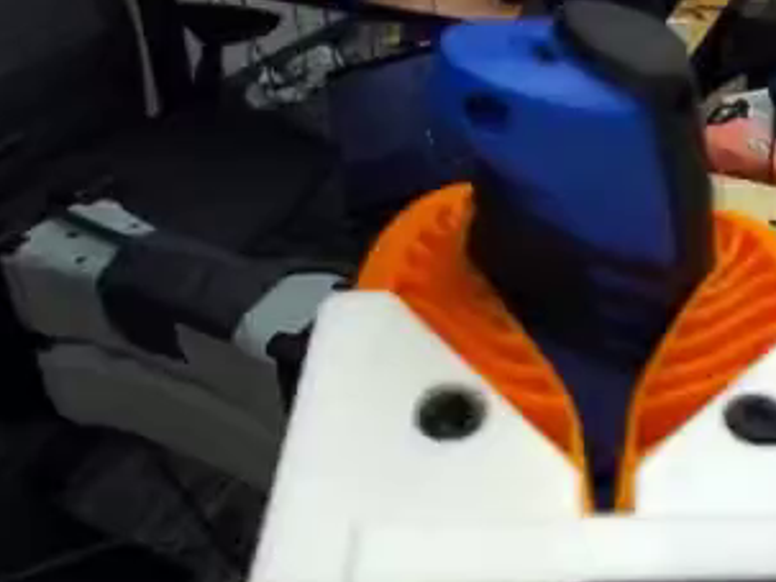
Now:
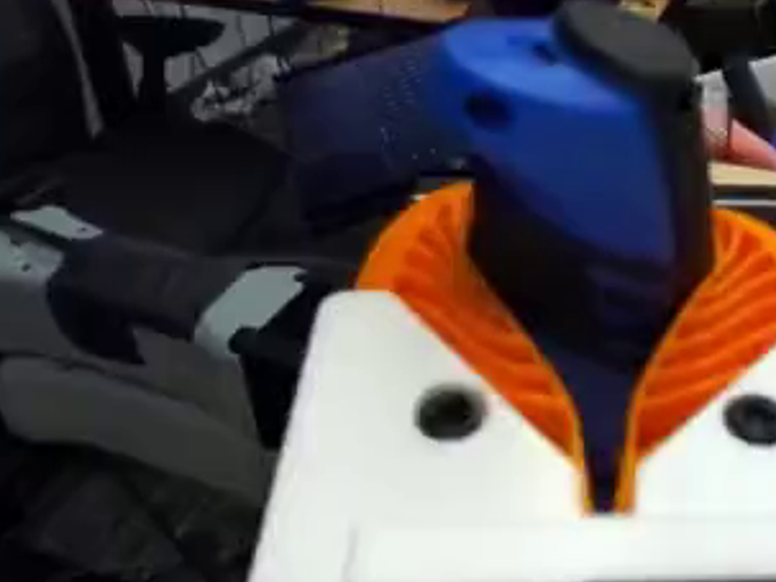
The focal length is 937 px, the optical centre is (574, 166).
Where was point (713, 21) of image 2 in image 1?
[764, 35]
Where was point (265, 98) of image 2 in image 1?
[316, 87]
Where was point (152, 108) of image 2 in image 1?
[207, 95]
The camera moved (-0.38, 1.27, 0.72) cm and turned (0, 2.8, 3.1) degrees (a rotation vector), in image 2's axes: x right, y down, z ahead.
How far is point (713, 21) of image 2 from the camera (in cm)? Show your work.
Match in image 1: (764, 35)
Lens distortion: small
Without the rotation = (764, 35) rotated by (0, -2.8, -3.1) degrees = (710, 27)
Parallax in y = 27 - 21 = 6 px, too small to triangulate
Depth by eye ≈ 281.8 cm
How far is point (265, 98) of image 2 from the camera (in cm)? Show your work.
Match in image 1: (316, 87)
Lens distortion: small
Without the rotation = (316, 87) rotated by (0, -2.8, -3.1) degrees = (262, 101)
Parallax in x = 262 - 265 = -3 px, too small to triangulate
Depth by eye ≈ 319.9 cm
